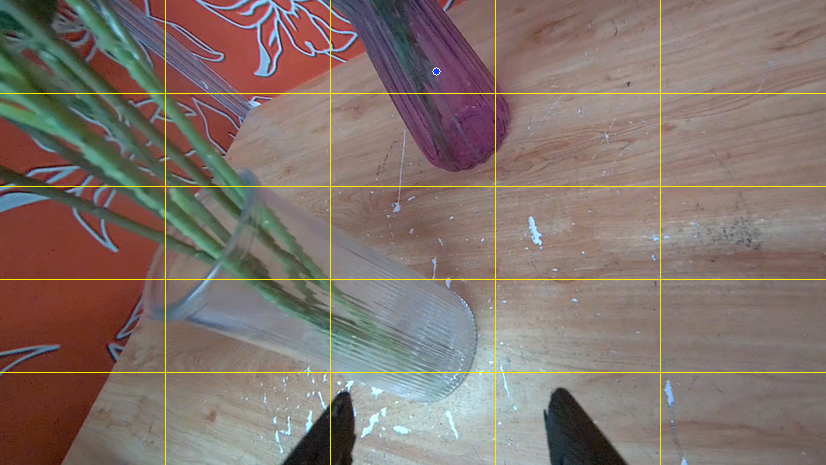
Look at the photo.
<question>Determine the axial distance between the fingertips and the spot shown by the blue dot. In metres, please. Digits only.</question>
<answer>0.250</answer>
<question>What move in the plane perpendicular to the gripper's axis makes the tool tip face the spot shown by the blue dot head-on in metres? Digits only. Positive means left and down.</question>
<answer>0.011, -0.061</answer>
